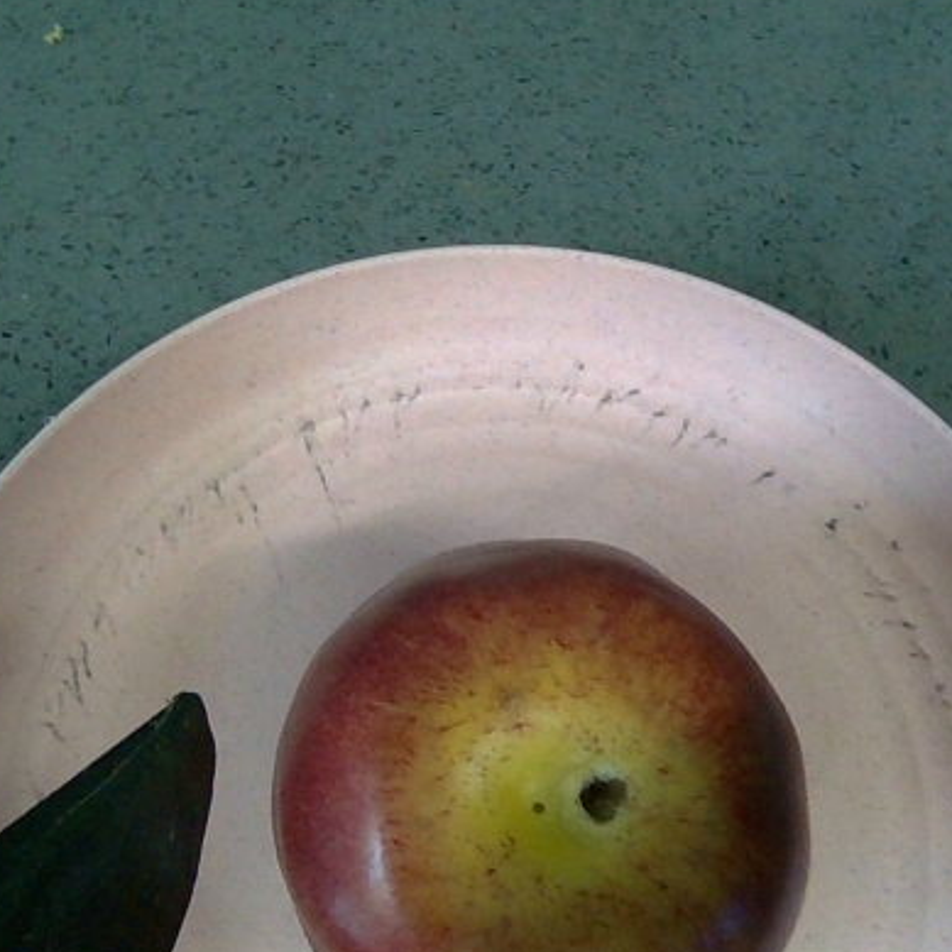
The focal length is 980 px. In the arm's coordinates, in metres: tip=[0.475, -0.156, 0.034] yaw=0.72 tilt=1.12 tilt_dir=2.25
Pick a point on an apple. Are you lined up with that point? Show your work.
Apple: at (542, 823)
Going straight down, the gripper lands at: (571, 786)
Offset right in the image ~ -0.003 m
Offset up in the image ~ -0.004 m
Image right, in the arm's axes = (cos(yaw), sin(yaw)) = (cos(0.72), sin(0.72)) = (0.752, 0.659)
Image up, in the arm's axes = (-sin(yaw), cos(yaw)) = (-0.659, 0.752)
Move = offset right * image right + offset up * image up = -0.003 * (0.752, 0.659) + (-0.004) * (-0.659, 0.752) = (0.000, -0.005) m
Target = tip + move = (0.475, -0.156) + (0.000, -0.005) = (0.475, -0.161) m
Length of the move = sqrt(0.000**2 + (-0.005)**2) = 0.005 m
Lined up (within 0.02 m)? 0.005 < 0.02, so yes
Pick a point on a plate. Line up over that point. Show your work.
Plate: at (373, 417)
Going straight down, the gripper lands at: (571, 786)
Offset right in the image ~ -0.032 m
Offset up in the image ~ 0.101 m
Image right, in the arm's axes = (cos(yaw), sin(yaw)) = (cos(0.72), sin(0.72)) = (0.752, 0.659)
Image up, in the arm's axes = (-sin(yaw), cos(yaw)) = (-0.659, 0.752)
Move = offset right * image right + offset up * image up = -0.032 * (0.752, 0.659) + 0.101 * (-0.659, 0.752) = (-0.091, 0.055) m
Target = tip + move = (0.475, -0.156) + (-0.091, 0.055) = (0.384, -0.101) m
Length of the move = sqrt((-0.091)**2 + 0.055**2) = 0.106 m
Lined up to begin with (within 0.02 m)? 0.106 >= 0.02, so no
